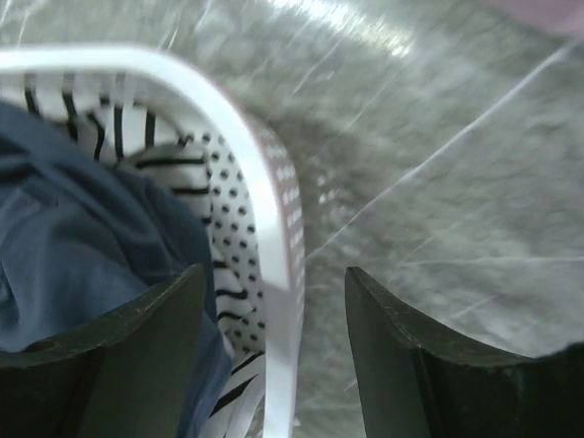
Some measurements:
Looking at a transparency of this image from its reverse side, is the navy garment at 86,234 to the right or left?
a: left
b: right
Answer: b
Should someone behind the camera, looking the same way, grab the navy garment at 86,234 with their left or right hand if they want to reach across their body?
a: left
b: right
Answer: b
